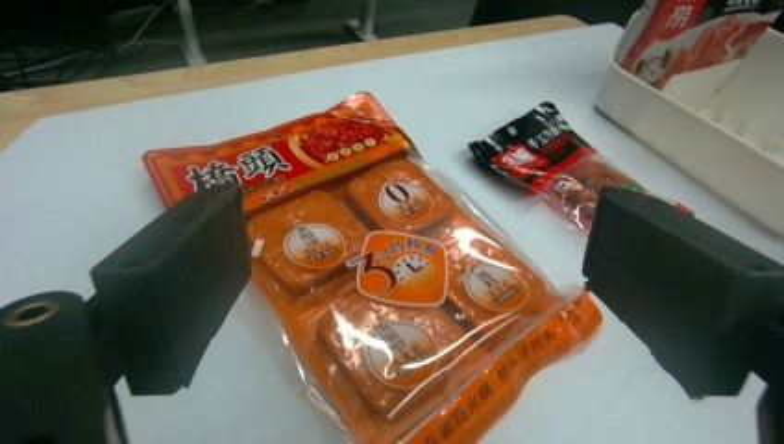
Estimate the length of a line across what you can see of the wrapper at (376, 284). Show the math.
Actual size ≈ 18.1 cm
Edge pixels: (277, 193), (508, 404)
Size in pixels = sqrt((508 - 277)^2 + (404 - 193)^2) = 313 px
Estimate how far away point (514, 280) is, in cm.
23.0
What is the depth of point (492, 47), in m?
0.490
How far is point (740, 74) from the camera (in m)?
0.407
